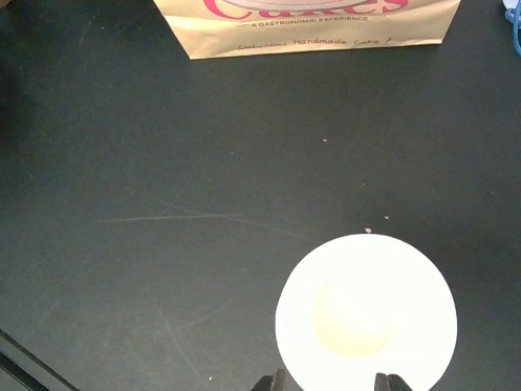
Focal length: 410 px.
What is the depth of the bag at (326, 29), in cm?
30.8
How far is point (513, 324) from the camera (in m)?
0.305
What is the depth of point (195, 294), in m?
0.314
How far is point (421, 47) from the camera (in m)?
0.335
